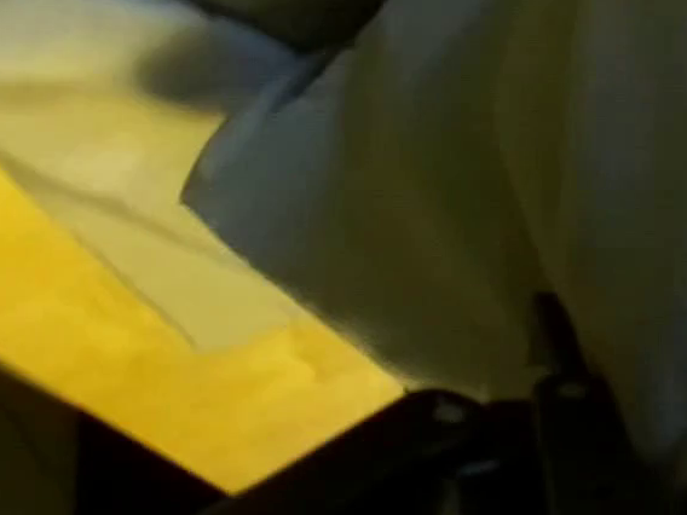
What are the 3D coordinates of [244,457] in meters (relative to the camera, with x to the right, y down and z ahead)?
(-0.063, 0.131, 0.584)

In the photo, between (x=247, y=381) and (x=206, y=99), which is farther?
(x=247, y=381)

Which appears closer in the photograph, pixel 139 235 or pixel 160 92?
pixel 160 92

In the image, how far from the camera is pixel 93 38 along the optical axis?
273 mm

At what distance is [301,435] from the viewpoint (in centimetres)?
57.0

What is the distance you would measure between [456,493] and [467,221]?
0.065m

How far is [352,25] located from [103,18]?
0.256 feet

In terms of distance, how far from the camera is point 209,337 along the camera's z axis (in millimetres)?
444

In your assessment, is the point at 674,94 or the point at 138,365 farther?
the point at 138,365

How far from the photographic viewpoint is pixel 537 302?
0.520 feet

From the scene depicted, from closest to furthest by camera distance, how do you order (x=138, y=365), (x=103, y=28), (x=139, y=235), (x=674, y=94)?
1. (x=674, y=94)
2. (x=103, y=28)
3. (x=139, y=235)
4. (x=138, y=365)

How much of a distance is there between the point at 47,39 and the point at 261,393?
286 millimetres

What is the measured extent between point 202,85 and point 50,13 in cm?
5.0

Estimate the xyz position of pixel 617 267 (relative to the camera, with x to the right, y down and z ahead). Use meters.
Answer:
(0.037, 0.001, 0.118)

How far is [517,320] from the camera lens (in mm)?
167

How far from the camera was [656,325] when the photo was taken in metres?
0.113

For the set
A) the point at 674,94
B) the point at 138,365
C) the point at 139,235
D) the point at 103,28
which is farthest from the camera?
the point at 138,365

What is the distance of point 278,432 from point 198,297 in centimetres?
18.1

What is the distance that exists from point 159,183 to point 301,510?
242 mm

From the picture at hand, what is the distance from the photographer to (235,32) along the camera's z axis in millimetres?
284

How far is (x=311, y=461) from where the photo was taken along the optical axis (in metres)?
0.110

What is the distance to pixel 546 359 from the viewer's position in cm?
14.3

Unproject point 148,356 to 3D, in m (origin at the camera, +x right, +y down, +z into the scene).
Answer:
(-0.099, 0.051, 0.464)
